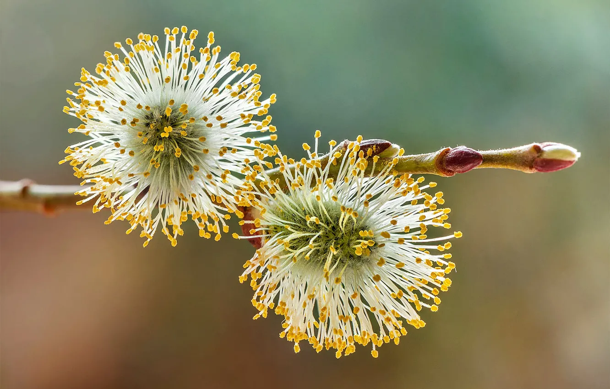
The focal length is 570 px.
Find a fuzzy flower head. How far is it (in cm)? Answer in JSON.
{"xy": [345, 248], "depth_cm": 6.5}
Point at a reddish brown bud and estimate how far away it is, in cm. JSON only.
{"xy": [554, 157], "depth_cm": 5.2}
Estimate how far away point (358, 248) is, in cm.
6.3
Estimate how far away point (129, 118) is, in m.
0.07
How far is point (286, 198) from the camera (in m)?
0.06
